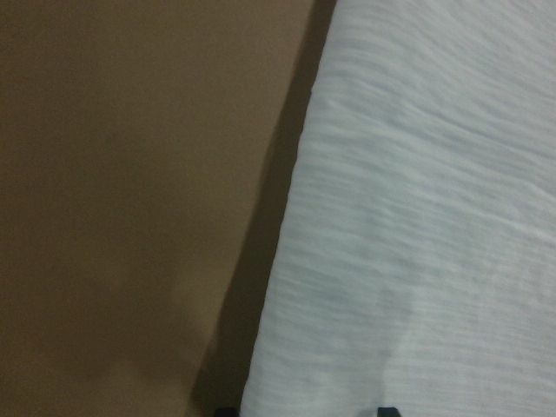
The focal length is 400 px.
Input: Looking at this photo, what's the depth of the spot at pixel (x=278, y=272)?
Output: Approximately 15.1 cm
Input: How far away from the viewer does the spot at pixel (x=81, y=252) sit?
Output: Approximately 13.5 cm
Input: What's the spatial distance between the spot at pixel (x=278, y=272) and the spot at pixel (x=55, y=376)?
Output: Approximately 8.3 cm
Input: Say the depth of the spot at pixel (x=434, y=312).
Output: Approximately 16.8 cm
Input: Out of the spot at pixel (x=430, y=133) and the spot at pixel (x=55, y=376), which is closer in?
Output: The spot at pixel (x=55, y=376)
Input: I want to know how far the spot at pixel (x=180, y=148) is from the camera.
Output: Approximately 14.1 cm
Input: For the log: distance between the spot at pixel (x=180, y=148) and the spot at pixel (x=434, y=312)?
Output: Approximately 12.1 cm
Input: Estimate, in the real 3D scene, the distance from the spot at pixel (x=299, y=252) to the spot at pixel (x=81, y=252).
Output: Approximately 7.6 cm
